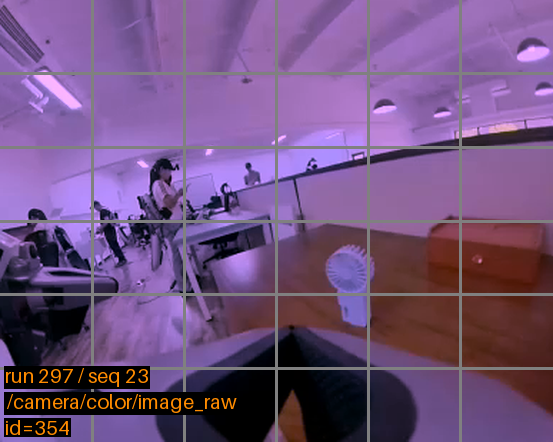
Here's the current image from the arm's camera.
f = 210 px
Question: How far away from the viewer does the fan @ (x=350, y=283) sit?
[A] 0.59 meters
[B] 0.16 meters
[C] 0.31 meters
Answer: [C]

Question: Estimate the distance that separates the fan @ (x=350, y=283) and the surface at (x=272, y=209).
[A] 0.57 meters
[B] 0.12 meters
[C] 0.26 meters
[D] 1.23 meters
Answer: [D]

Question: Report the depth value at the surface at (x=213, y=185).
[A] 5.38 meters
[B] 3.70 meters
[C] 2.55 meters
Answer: [A]

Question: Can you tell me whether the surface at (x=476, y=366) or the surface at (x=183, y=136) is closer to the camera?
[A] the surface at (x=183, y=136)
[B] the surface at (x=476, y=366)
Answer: [B]

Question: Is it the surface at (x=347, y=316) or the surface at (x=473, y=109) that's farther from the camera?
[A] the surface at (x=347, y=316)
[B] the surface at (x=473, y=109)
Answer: [B]

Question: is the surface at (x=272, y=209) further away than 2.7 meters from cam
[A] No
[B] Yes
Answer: [A]

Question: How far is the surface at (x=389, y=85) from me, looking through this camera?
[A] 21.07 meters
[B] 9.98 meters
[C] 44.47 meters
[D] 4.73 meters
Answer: [D]

